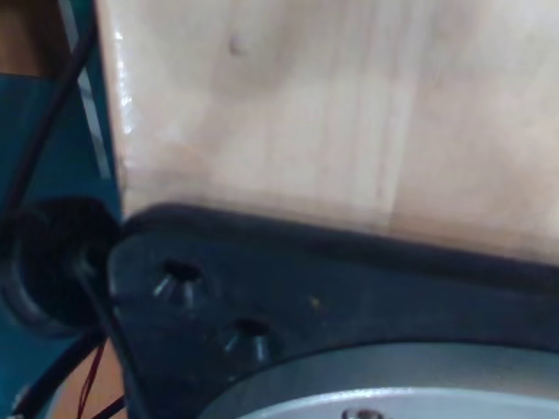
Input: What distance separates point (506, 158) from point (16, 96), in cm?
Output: 109.2 cm
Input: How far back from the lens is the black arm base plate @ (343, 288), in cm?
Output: 13.5 cm
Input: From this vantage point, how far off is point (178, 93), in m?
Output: 0.120 m
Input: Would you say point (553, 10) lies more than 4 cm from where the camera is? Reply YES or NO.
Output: YES
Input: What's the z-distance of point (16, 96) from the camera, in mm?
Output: 1135 mm
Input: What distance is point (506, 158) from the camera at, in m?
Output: 0.119 m
